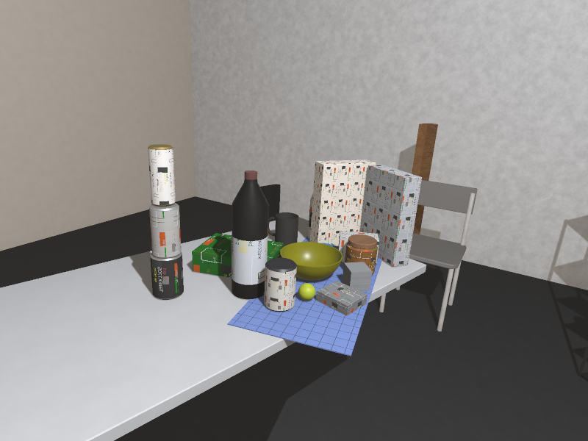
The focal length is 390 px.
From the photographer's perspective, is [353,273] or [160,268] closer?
[160,268]

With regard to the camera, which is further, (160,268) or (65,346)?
(160,268)

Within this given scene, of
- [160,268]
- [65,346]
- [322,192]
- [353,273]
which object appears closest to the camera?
[65,346]

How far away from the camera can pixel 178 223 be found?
36.08 inches

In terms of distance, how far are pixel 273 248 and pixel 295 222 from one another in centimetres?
18.7

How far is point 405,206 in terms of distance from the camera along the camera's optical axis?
3.742 feet

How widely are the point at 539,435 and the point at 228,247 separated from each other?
5.485 feet

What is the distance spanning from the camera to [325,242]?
1.306 m

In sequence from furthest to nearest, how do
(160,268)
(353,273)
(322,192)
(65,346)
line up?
1. (322,192)
2. (353,273)
3. (160,268)
4. (65,346)

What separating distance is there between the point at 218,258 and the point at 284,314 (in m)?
0.264

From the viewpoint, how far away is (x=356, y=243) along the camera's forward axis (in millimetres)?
1093

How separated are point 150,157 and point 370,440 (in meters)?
1.491

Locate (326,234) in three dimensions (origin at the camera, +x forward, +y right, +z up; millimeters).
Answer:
(1297, 108, -45)

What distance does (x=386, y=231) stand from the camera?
3.972 ft

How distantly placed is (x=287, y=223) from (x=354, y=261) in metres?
0.279

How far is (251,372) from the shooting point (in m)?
2.029

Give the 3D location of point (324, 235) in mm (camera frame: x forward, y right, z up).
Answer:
(1295, 101, -50)

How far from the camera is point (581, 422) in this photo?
182.8cm

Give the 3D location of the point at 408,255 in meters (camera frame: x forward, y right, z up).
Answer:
(1.208, 0.351, -0.107)

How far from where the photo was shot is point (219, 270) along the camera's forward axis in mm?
1076

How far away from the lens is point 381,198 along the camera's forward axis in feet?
3.995

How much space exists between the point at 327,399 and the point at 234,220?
132.0cm
